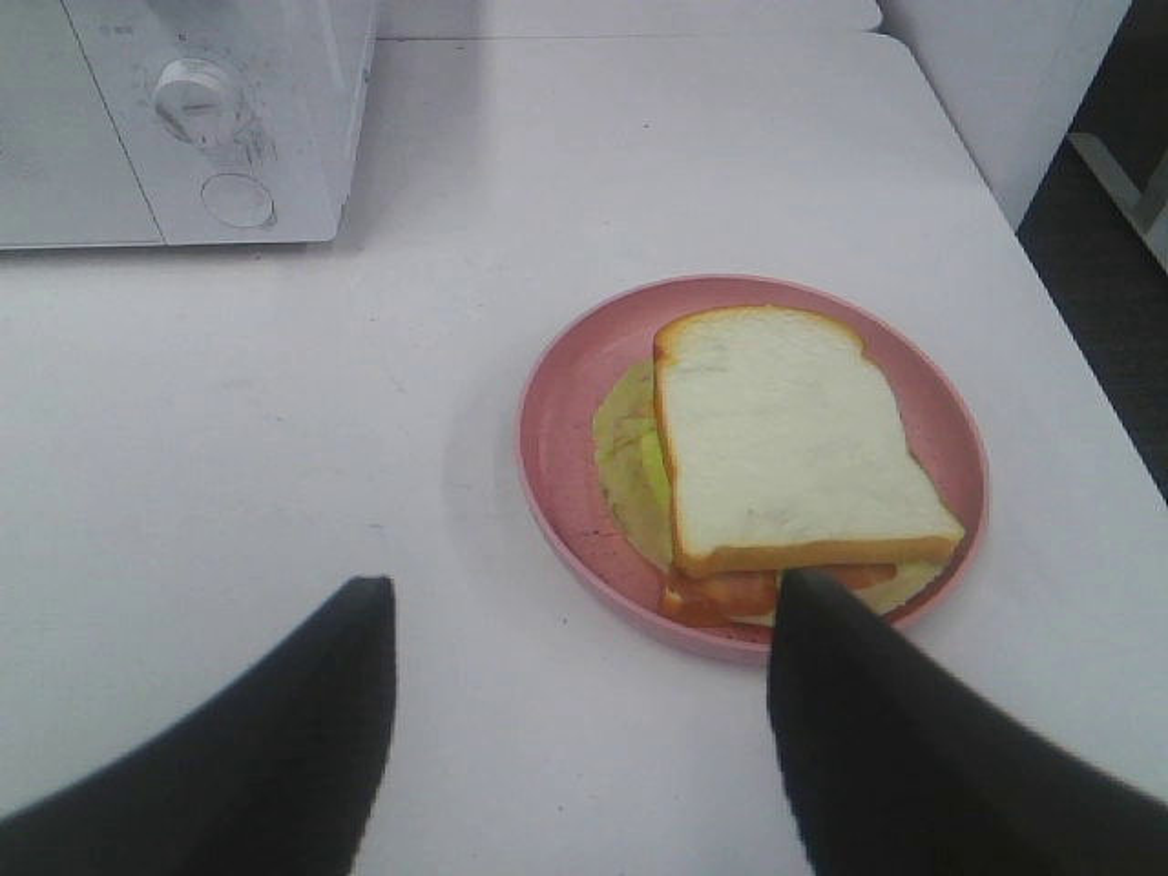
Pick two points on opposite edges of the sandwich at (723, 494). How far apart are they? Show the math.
Physical size: about 12.7 cm
Edge pixels: (629, 542), (897, 408)
Apparent size = sqrt((897 - 629)^2 + (542 - 408)^2) = 300 px
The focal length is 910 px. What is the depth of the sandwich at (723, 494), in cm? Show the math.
Depth = focal length * physical size / apparent size = 910 * 12.7 / 300 = 38.5 cm
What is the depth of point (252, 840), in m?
0.070
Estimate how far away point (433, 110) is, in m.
0.620
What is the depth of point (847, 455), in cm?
37.3
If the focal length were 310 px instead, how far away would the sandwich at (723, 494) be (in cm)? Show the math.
Depth = focal length * physical size / apparent size = 310 * 12.7 / 300 = 13.1 cm
